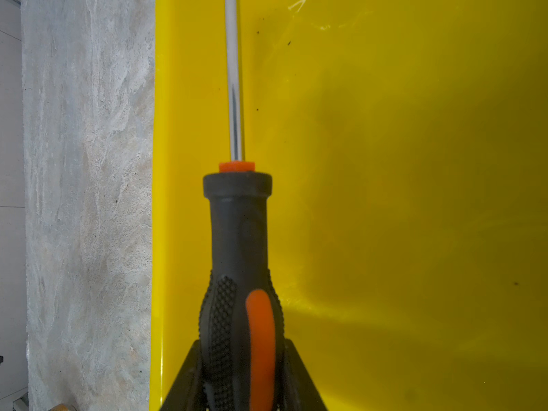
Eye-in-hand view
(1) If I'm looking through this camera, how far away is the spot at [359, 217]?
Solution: Roughly 128 mm
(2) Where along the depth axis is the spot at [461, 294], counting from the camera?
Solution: Roughly 111 mm
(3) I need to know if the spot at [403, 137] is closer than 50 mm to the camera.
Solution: No
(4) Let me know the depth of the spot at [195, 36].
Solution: Roughly 115 mm
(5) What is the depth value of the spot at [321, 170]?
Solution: Roughly 135 mm
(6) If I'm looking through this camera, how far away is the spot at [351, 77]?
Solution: Roughly 131 mm
